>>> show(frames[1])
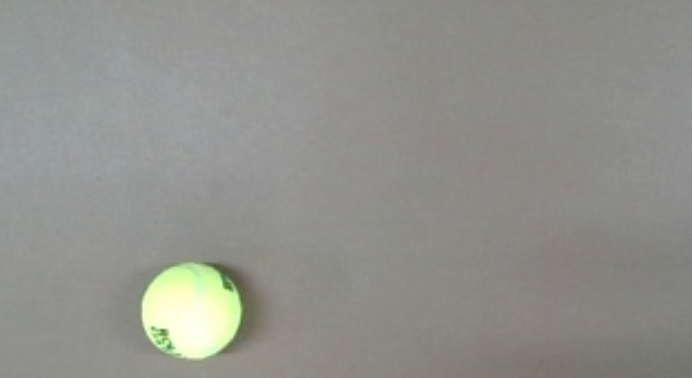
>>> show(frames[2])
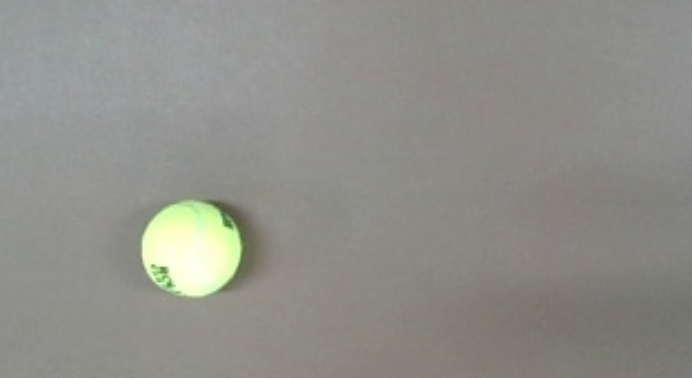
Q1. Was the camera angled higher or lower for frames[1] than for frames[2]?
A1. Higher

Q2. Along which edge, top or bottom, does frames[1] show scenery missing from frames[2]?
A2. Top

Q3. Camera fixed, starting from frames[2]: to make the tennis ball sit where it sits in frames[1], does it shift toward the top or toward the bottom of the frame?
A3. Toward the bottom

